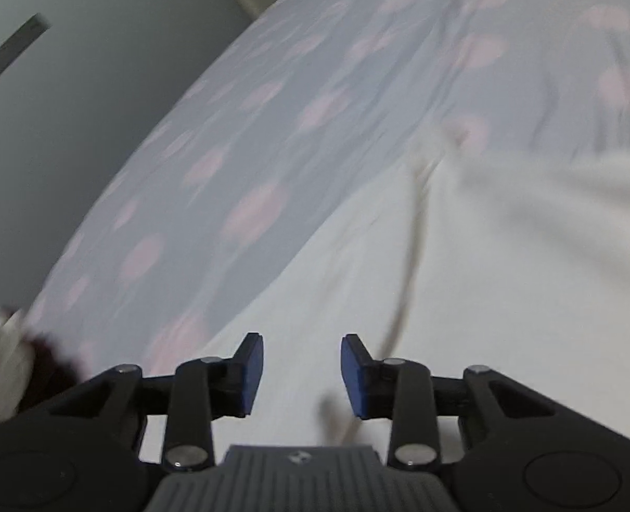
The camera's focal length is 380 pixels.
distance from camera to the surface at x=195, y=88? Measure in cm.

85.8 cm.

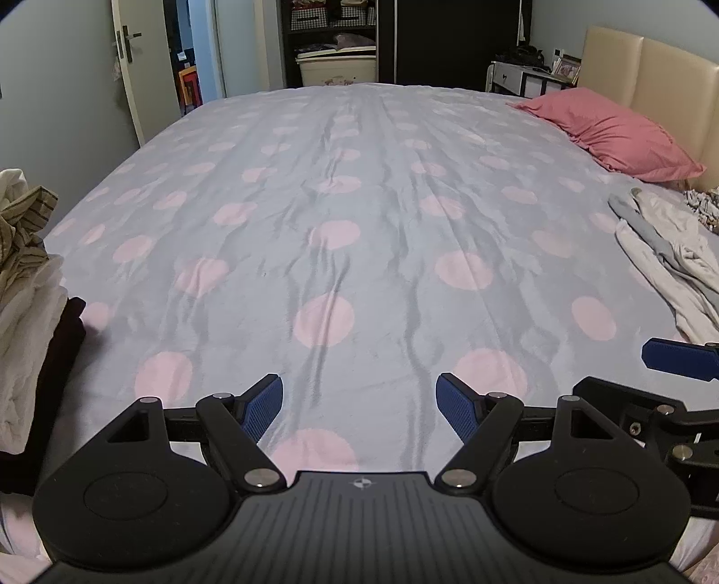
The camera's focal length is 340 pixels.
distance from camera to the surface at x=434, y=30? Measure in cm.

174.0 cm.

